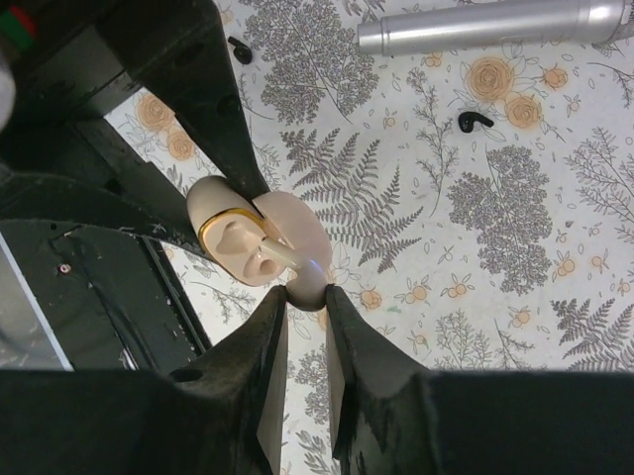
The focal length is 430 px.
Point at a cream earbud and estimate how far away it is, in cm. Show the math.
Pixel: (260, 242)
Opposite edges: (188, 202), (328, 266)
Span in the image = sqrt((328 - 188)^2 + (266 - 202)^2) = 154 px
True span ≈ 5.7 cm
Depth = focal length * true span / span in the image = 430 * 5.7 / 154 = 15.9 cm
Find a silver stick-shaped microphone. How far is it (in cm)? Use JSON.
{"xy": [597, 22], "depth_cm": 32.9}
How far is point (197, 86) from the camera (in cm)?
10.8
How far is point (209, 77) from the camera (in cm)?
10.8
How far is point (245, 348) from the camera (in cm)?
8.9
